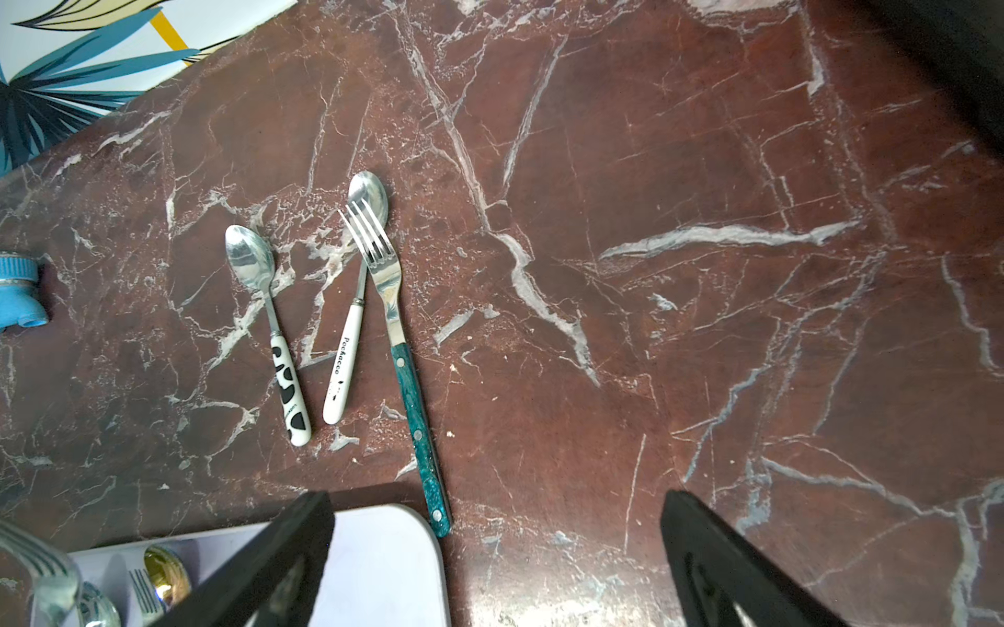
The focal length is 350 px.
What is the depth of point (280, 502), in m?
0.261
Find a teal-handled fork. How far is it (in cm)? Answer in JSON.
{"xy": [371, 238], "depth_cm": 26.7}
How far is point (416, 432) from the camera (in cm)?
22.9
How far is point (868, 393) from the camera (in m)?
0.174
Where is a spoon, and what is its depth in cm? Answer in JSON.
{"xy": [249, 253], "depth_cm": 28.7}
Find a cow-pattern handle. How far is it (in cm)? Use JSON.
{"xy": [294, 408], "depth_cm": 25.6}
